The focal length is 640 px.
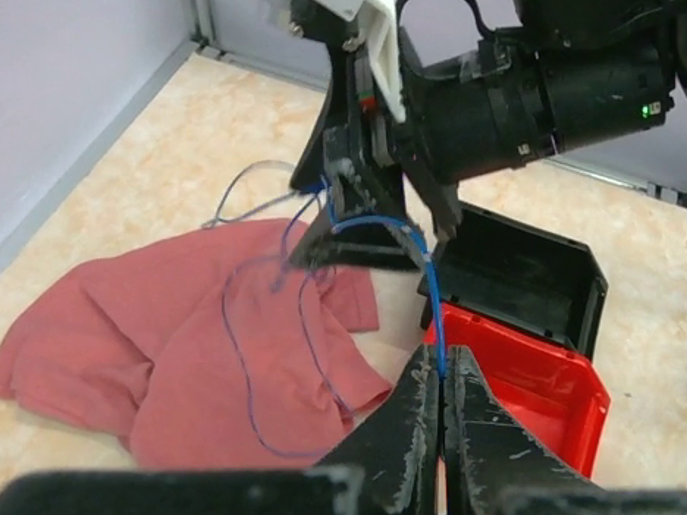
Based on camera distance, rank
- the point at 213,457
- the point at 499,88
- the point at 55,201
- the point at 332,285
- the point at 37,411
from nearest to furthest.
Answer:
the point at 499,88
the point at 213,457
the point at 37,411
the point at 332,285
the point at 55,201

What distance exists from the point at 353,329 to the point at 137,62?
44.7 cm

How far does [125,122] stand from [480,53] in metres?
0.612

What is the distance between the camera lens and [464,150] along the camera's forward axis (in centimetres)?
27.4

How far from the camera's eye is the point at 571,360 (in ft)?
1.738

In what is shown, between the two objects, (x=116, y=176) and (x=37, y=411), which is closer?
(x=37, y=411)

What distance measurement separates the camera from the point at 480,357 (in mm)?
585

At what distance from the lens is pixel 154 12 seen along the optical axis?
2.726 ft

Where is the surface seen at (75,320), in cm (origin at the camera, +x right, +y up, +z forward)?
(-24.2, -5.9, 62.5)

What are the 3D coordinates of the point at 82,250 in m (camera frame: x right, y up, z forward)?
(-0.256, 0.007, 0.684)

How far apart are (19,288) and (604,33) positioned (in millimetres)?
596

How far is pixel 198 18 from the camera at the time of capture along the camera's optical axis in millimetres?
897

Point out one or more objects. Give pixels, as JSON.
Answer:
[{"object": "cables", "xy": [435, 302]}]

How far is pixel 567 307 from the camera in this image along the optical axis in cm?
64.6

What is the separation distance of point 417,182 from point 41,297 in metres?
0.484

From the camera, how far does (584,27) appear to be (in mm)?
231

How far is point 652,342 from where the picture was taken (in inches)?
24.74
